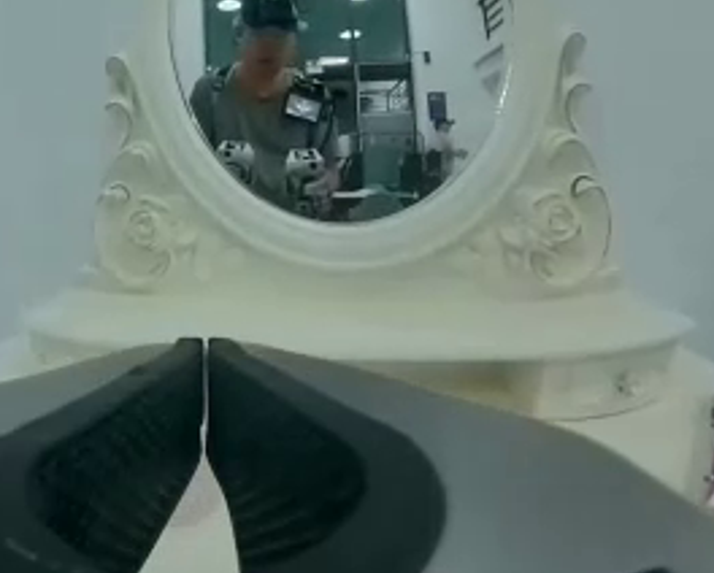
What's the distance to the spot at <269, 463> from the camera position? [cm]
9.4 cm
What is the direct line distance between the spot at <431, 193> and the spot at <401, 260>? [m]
0.097 m
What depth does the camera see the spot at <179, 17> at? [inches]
16.6 in
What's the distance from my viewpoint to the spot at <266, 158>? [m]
0.494 m
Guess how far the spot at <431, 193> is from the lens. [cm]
52.6 cm
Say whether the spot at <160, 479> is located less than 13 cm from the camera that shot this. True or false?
True
